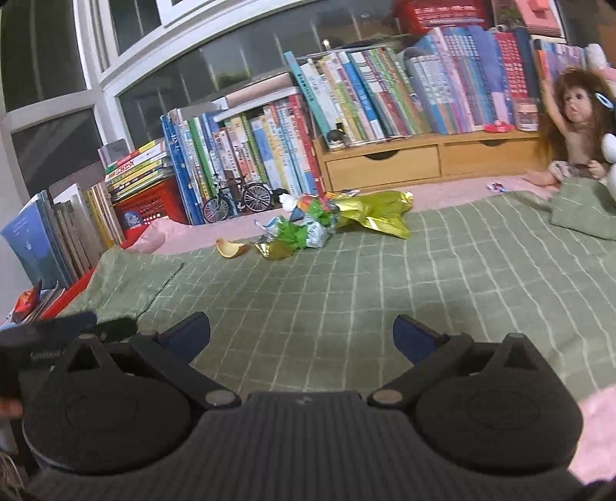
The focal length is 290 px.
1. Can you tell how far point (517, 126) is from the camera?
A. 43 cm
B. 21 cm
A
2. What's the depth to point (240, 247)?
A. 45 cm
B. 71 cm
A
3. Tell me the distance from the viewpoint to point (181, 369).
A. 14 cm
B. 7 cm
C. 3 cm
B
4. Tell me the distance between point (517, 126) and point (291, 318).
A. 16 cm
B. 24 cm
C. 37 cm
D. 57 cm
D
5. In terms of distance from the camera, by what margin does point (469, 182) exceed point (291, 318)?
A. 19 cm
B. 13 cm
A
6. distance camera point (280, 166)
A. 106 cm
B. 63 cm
B
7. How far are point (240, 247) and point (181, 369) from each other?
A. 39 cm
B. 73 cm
A
